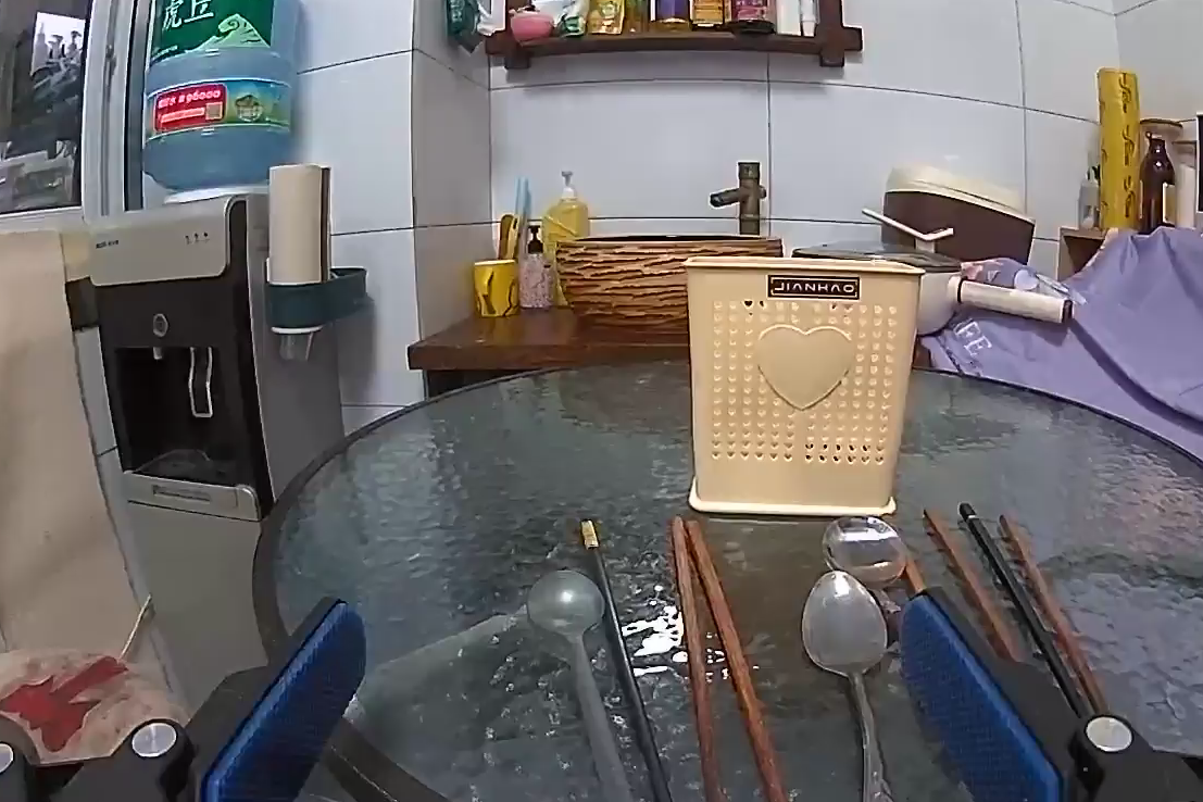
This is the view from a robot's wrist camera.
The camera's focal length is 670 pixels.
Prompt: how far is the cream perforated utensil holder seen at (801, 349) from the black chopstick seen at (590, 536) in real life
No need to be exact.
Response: 163 millimetres.

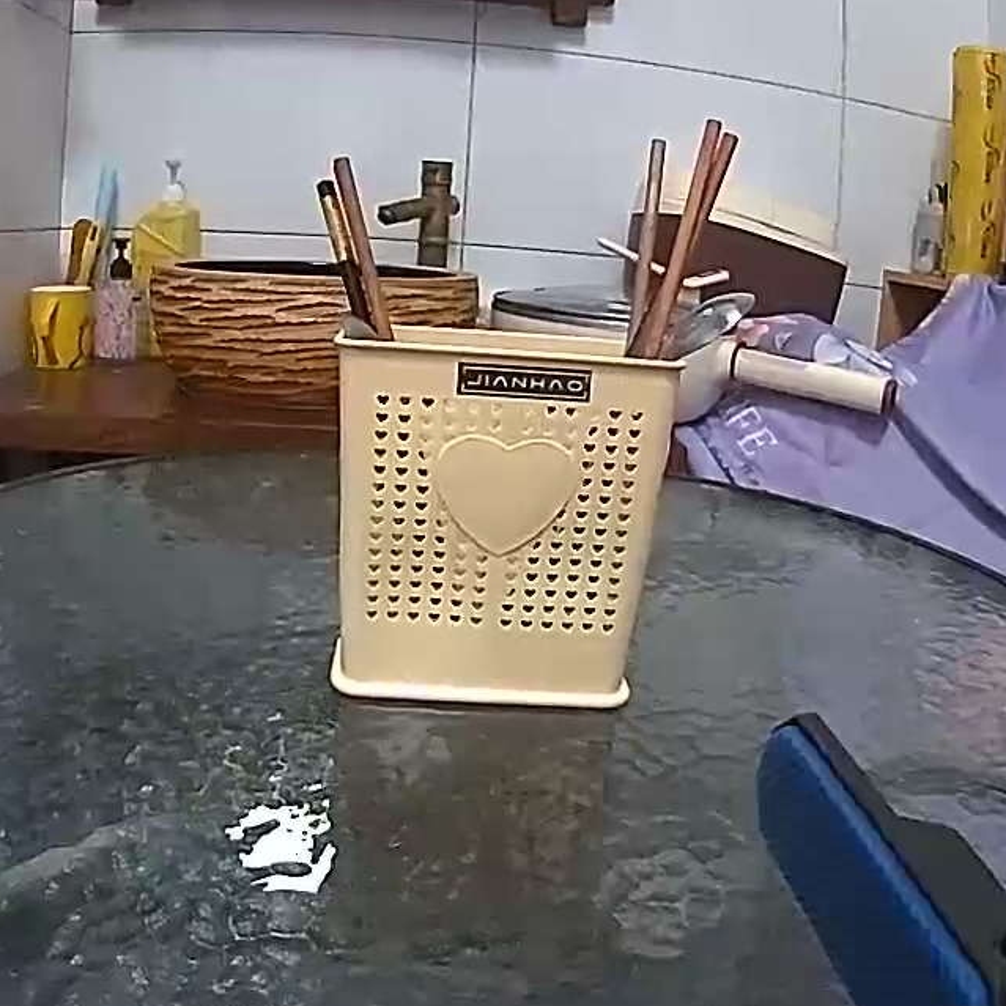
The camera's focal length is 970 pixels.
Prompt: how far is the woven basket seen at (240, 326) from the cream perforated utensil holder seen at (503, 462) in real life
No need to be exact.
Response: 640 millimetres.

